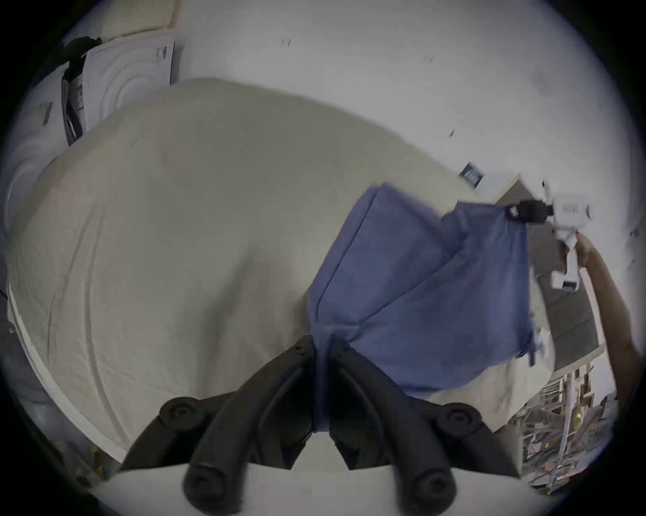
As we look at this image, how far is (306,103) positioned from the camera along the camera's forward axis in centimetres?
65.4

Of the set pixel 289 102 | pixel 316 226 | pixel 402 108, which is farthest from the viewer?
pixel 402 108

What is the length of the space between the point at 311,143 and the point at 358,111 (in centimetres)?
65.0

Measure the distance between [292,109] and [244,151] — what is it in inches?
16.16

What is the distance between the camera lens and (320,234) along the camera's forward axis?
23.3cm

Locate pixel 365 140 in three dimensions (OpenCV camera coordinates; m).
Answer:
(0.137, -0.391, 0.542)

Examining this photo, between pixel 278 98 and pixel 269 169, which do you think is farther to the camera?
pixel 278 98

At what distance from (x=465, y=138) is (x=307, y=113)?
0.904 m

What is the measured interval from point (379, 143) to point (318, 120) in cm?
23.4

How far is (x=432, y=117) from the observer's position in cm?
70.3

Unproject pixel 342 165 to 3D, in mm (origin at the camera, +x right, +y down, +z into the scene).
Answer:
(39, -188, 355)

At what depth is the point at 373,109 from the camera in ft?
2.431

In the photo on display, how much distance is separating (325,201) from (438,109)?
98.1cm

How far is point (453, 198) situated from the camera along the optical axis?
0.595m

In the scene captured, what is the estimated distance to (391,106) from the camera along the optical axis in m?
0.711

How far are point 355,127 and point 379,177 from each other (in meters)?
0.391

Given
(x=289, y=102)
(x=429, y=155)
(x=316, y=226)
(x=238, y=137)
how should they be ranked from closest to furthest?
1. (x=316, y=226)
2. (x=238, y=137)
3. (x=289, y=102)
4. (x=429, y=155)

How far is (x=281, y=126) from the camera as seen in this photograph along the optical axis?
1.252ft

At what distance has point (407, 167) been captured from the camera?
54.4 centimetres

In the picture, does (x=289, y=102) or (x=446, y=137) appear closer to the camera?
(x=289, y=102)

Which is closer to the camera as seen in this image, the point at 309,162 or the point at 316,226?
the point at 316,226

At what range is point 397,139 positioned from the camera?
81.4 centimetres

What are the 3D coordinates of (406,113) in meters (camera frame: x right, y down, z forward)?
(0.422, -0.740, 0.722)
